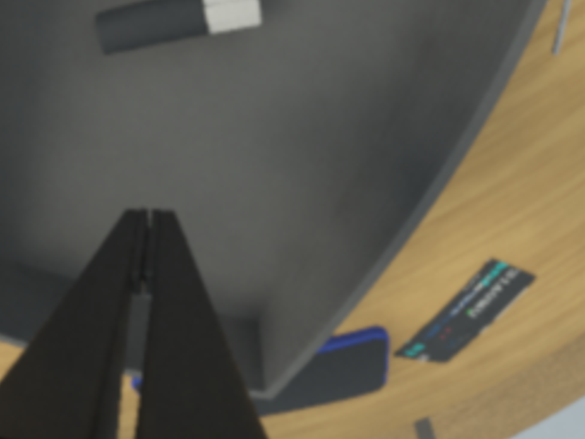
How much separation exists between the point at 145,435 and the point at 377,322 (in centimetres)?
19.6

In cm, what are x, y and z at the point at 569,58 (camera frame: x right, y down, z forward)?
(12.2, -6.0, 15.7)

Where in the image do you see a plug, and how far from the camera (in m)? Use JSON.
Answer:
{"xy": [176, 17], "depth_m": 0.108}

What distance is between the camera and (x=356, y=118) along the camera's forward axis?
0.152 meters

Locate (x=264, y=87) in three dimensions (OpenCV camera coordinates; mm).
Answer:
(-8, -42, 139)

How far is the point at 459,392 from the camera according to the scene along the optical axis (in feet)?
1.078

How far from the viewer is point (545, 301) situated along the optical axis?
0.881 ft

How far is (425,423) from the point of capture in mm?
1540

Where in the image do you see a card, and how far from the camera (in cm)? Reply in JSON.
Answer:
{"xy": [468, 313], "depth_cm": 25.1}

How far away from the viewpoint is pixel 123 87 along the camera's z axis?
12.9 cm

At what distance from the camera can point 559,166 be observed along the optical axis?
0.193 metres

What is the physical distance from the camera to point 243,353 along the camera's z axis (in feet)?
0.640

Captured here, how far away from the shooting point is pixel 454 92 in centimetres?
12.2
